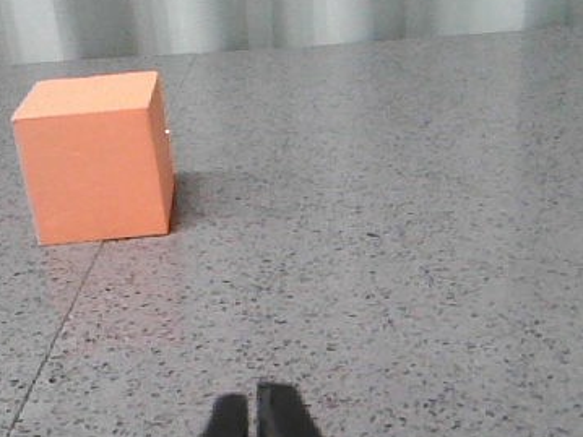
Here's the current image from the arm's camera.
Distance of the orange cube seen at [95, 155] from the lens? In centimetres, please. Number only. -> 35.3
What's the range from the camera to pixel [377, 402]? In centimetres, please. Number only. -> 25.4
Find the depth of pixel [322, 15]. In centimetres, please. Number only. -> 67.7
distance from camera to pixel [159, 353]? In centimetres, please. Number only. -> 28.3
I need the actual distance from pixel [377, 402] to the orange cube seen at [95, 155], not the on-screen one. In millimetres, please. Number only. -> 174
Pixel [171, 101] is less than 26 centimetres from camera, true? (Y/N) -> N
